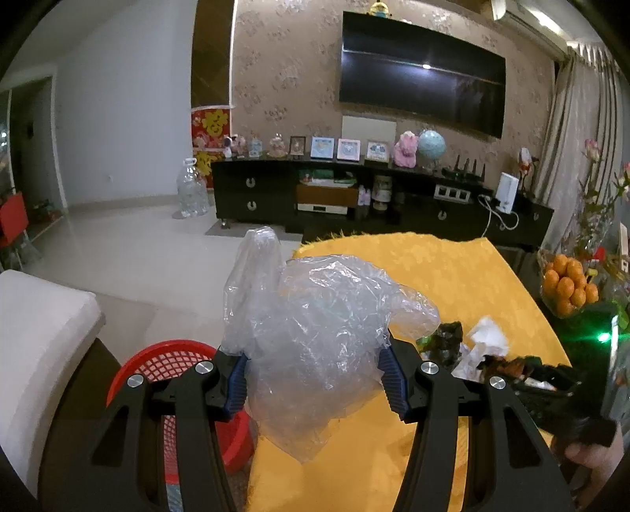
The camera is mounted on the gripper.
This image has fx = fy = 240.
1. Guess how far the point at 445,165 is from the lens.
1.50 m
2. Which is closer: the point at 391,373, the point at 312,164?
The point at 391,373
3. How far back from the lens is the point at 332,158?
1.24 m
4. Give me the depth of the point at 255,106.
1.41 m
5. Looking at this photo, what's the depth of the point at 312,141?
1.24 m
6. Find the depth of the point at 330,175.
1.34 m
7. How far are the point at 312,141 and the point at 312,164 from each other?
0.14 m
